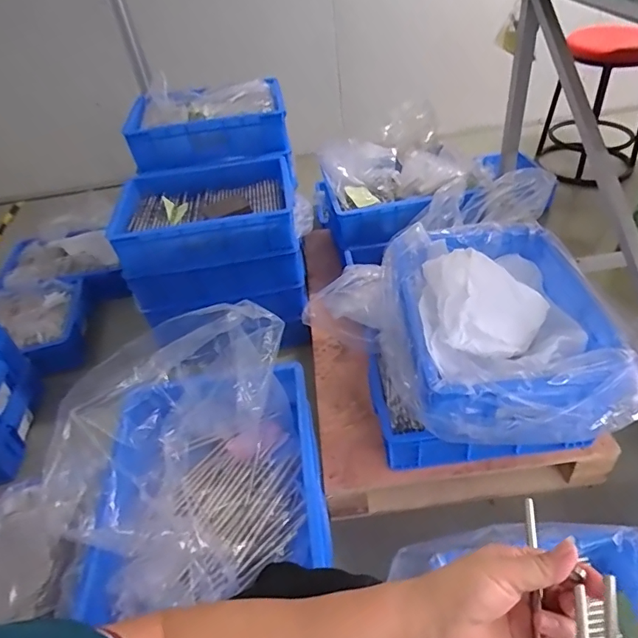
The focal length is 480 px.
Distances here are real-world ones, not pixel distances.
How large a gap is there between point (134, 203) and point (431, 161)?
2.595 ft

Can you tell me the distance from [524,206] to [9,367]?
1.286m

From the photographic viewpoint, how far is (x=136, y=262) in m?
1.130

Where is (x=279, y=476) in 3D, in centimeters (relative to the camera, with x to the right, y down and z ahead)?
(-6.3, 25.3, 76.7)

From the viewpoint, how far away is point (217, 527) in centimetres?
70.0

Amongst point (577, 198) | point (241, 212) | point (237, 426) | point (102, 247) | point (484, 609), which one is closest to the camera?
point (484, 609)

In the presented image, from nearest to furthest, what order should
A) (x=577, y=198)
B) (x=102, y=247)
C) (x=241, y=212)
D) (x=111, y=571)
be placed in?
(x=111, y=571) < (x=241, y=212) < (x=102, y=247) < (x=577, y=198)

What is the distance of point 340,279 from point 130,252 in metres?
0.474

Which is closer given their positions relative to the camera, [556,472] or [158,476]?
[158,476]

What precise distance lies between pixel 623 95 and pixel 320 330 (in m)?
1.539

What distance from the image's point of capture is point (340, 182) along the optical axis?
129.1cm

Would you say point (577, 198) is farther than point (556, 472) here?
Yes

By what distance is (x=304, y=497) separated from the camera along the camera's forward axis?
0.751 meters

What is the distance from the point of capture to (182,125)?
48.08 inches

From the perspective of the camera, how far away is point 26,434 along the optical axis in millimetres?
1243

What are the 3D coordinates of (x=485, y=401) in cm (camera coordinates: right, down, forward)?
(24.3, 12.0, 67.9)

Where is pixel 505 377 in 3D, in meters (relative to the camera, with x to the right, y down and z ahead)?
(0.269, 0.084, 0.670)

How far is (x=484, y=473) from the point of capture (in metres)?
0.873

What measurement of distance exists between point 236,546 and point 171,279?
68.7 cm

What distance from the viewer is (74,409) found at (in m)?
0.683

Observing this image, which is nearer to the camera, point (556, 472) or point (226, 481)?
point (226, 481)

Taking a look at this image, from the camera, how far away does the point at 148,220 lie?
119.0 centimetres

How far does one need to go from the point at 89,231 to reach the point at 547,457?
5.033 ft
